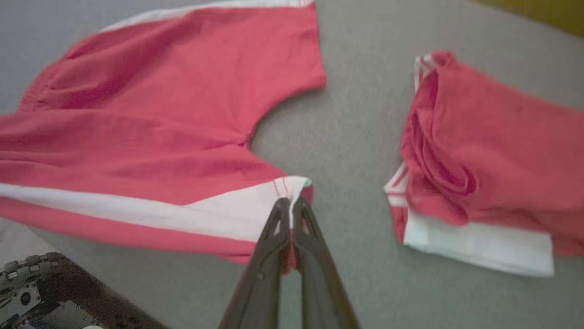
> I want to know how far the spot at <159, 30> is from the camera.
262 mm.
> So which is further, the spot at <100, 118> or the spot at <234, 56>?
The spot at <234, 56>.
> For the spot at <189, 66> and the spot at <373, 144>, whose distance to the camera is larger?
The spot at <189, 66>.
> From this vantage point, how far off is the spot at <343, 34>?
276 mm.
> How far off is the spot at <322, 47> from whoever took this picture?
270 mm.
